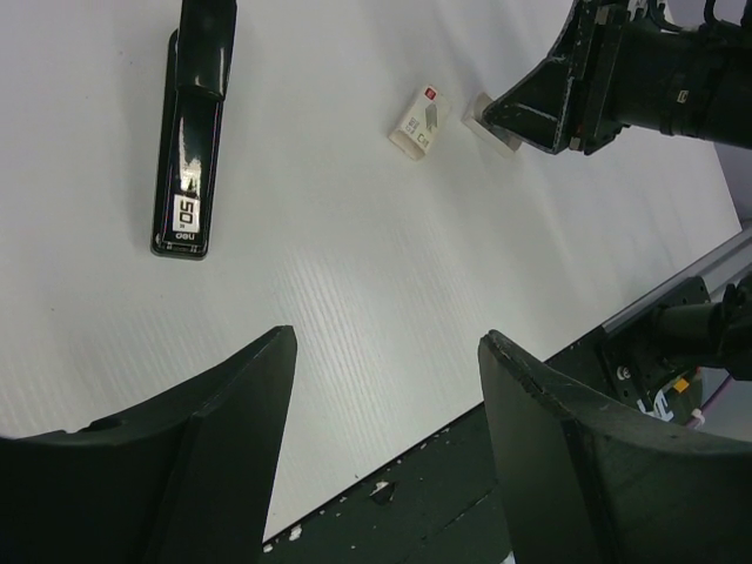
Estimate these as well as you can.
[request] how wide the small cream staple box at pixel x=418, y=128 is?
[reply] Roughly 3.0cm.
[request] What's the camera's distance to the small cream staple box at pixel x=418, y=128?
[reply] I'd say 35.3cm.
